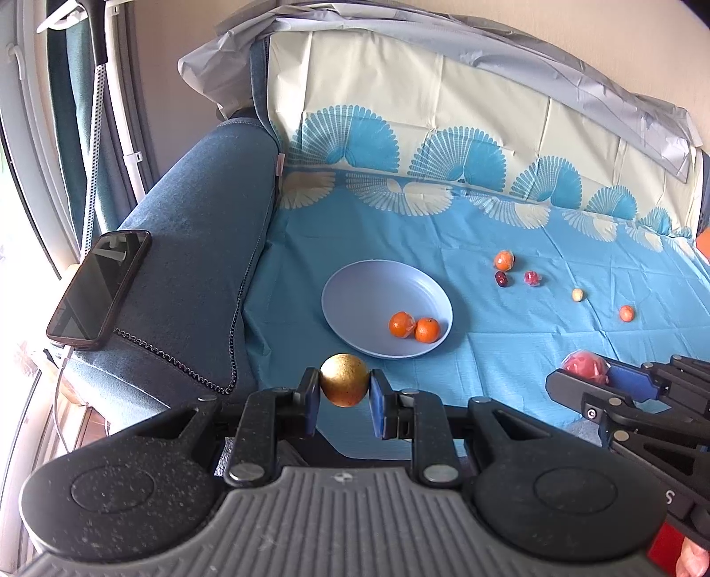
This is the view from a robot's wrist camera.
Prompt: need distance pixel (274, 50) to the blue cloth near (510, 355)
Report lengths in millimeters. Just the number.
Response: 784

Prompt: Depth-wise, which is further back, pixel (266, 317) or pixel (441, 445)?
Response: pixel (266, 317)

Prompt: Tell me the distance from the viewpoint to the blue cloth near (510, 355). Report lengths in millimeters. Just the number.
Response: 457

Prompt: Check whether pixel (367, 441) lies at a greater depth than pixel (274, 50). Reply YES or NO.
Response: NO

